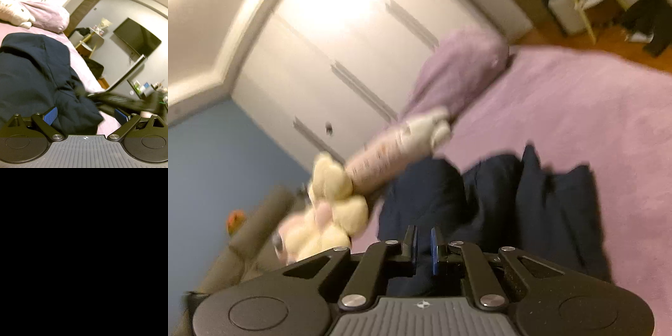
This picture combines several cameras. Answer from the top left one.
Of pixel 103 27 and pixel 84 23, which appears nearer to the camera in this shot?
pixel 103 27

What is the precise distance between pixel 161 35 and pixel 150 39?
0.263m

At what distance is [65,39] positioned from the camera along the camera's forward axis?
31.52 inches

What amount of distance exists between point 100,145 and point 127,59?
1.940 meters

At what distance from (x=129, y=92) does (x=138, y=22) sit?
5.011ft

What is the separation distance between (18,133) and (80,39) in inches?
95.22

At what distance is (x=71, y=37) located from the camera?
90.16 inches

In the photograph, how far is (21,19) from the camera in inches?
16.52

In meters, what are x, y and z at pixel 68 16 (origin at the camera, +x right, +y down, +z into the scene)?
(-0.152, -0.657, 0.766)

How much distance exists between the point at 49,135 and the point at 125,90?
1.404m

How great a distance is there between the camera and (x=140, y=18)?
1.464 m

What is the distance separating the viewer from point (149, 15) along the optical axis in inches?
50.64

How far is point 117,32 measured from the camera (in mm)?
1795

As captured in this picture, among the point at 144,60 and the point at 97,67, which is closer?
the point at 144,60

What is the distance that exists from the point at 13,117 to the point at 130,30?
7.060ft

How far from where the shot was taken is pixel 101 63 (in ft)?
6.954

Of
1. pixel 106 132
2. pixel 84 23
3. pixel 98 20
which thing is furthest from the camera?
pixel 84 23

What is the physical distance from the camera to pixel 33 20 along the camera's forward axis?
52.8 centimetres

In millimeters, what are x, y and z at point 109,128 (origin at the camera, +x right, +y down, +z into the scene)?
(101, 179, 348)

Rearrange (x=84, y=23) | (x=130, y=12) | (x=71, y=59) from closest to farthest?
(x=71, y=59)
(x=130, y=12)
(x=84, y=23)

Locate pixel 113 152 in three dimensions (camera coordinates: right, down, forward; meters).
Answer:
(0.017, 0.040, 0.045)

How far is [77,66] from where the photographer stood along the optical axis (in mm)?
565

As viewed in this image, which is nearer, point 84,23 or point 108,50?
point 108,50
